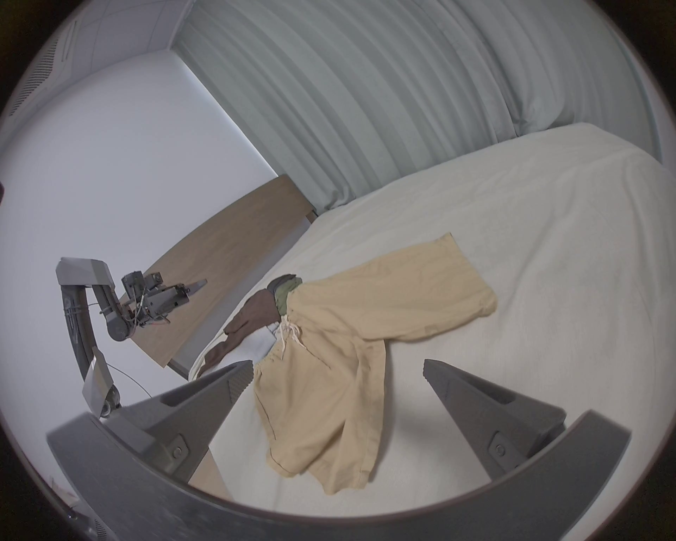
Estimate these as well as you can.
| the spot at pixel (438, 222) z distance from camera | 17 inches. |
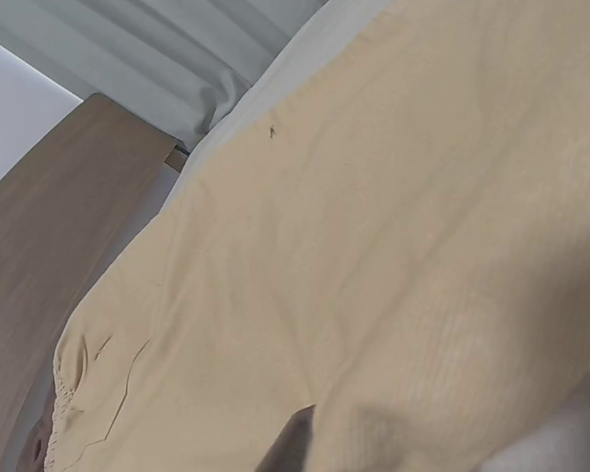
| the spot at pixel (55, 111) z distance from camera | 46 inches. |
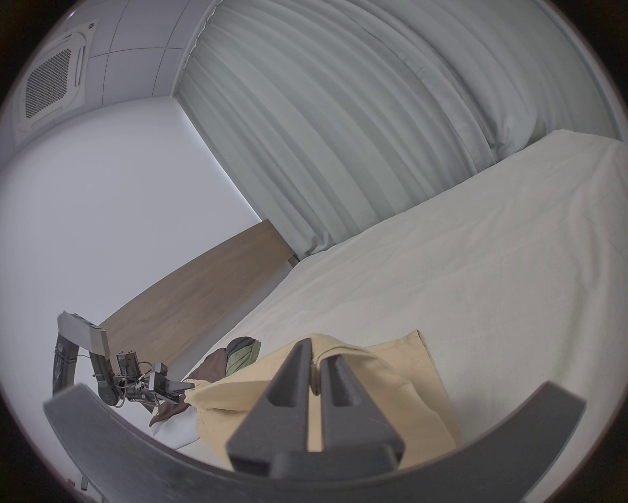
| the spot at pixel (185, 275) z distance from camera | 34 inches. |
